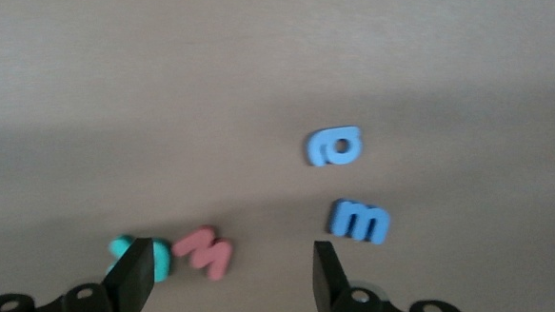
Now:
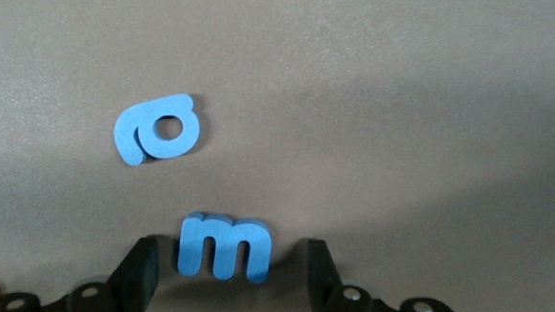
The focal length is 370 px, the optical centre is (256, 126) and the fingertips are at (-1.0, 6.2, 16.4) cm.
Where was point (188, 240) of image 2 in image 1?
[341, 214]
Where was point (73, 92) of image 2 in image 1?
[281, 118]
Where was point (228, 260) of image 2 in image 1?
[362, 229]
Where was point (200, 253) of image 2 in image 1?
[347, 223]
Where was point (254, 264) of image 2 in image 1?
[377, 233]
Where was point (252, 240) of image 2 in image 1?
[379, 218]
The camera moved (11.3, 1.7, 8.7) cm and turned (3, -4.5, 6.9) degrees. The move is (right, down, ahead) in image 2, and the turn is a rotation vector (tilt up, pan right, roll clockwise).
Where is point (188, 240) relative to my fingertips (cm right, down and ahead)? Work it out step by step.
Match in image 1: (341, 214)
Lens distortion: small
Without the rotation = (341, 214) rotated by (-3, 4.5, -6.9) degrees = (385, 224)
Parallax in x = 385 - 188 = 197 px
Pixels from centre = 385 - 256 = 129 px
Depth = (focal length * move right - pixels from centre * move ahead) / parallax = (370 * 11.3 - 129 * 8.7) / 197 = (4181 - 1122.3) / 197 = 3058.7 / 197 = 15.5 cm
Right of the camera = (x - centre x) * depth / focal length = (188 - 256) * 15.5 / 370 = -2.8 cm
Down from the camera = (y - centre y) * depth / focal length = (240 - 126) * 15.5 / 370 = 4.8 cm
From the fingertips = (right, down, depth) - fingertips = (-2.8, 4.8, 15.5) - (-1.0, 6.2, 16.4) = (-1.8, -1.4, -0.9) cm
Between the fingers? maybe
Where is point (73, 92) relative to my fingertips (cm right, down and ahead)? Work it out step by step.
Match in image 1: (281, 118)
Lens distortion: small
Without the rotation = (281, 118) rotated by (-3, 4.5, -6.9) degrees = (310, 133)
Parallax in x = 310 - 73 = 237 px
Pixels from centre = 310 - 256 = 54 px
Depth = (focal length * move right - pixels from centre * move ahead) / parallax = (370 * 11.3 - 54 * 8.7) / 237 = (4181 - 469.8) / 237 = 3711.2 / 237 = 15.7 cm
Right of the camera = (x - centre x) * depth / focal length = (73 - 256) * 15.7 / 370 = -7.8 cm
Down from the camera = (y - centre y) * depth / focal length = (92 - 126) * 15.7 / 370 = -1.4 cm
From the fingertips = (right, down, depth) - fingertips = (-7.8, -1.4, 15.7) - (-1.0, 6.2, 16.4) = (-6.8, -7.6, -0.7) cm
Between the fingers? no
